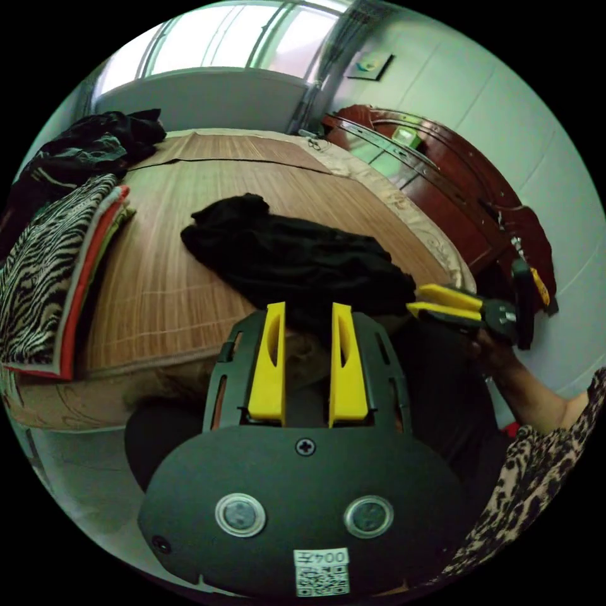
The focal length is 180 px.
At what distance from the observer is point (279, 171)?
1.949 feet

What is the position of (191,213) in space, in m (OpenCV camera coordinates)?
(-0.274, -0.228, 0.334)

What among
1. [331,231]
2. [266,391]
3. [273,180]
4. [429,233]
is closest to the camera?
[266,391]

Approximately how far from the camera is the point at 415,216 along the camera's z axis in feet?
2.49

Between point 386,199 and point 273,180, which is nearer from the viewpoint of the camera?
point 273,180

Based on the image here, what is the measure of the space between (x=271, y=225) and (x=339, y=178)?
28.54 inches

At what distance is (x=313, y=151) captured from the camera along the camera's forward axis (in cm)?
99.6

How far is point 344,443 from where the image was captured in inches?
1.82

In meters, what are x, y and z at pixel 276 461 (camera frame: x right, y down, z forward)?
(-0.009, 0.047, 0.042)

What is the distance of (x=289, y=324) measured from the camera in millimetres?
276

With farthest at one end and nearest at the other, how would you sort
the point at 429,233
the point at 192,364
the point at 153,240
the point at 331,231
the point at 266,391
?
the point at 429,233, the point at 331,231, the point at 153,240, the point at 192,364, the point at 266,391

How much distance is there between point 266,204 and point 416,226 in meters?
0.76

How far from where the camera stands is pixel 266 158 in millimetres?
637

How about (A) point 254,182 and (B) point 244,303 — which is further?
(A) point 254,182

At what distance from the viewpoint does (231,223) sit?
277 millimetres

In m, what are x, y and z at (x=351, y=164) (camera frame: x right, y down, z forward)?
(0.310, -1.002, 0.972)

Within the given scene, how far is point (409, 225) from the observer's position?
736 millimetres

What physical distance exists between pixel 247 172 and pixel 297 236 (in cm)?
42.0

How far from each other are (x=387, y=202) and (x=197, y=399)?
1.11 metres

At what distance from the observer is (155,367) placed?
17.6 centimetres

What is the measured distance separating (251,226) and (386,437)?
1.196ft

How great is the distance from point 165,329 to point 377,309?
0.35 meters

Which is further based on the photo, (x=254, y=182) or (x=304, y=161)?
(x=304, y=161)
